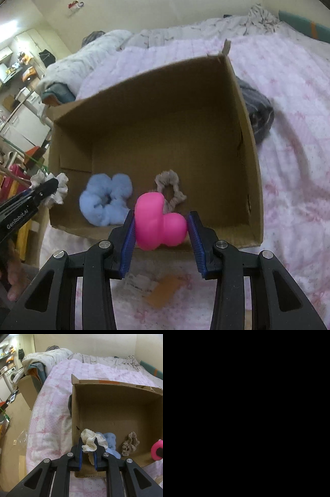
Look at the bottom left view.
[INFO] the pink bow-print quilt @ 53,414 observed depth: 28 cm.
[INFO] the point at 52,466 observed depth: 6 cm.
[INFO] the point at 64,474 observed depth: 5 cm.
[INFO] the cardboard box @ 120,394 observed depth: 18 cm.
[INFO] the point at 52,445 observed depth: 21 cm.
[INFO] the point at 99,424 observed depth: 22 cm.
